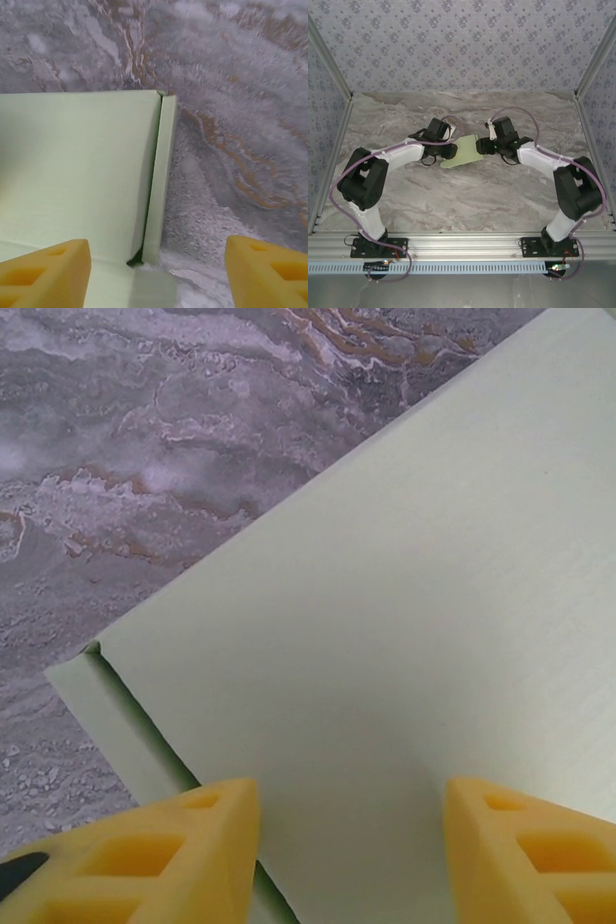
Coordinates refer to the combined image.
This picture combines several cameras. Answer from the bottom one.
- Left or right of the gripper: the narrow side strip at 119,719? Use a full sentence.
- To grasp the narrow side strip at 119,719, the jaws have to slide left.
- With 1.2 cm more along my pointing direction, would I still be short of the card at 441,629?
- Yep.
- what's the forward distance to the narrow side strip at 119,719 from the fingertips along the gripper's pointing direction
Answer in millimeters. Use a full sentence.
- Along the tool axis, the narrow side strip at 119,719 sits beyond the tool tip by 11 mm.
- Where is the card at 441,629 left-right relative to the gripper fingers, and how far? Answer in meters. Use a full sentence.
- The lateral move that lines the hand up with the card at 441,629 is 0.019 m to the right.
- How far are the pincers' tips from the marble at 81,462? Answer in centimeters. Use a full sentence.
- The separation between the fingertips and the marble at 81,462 measures 12.4 cm.
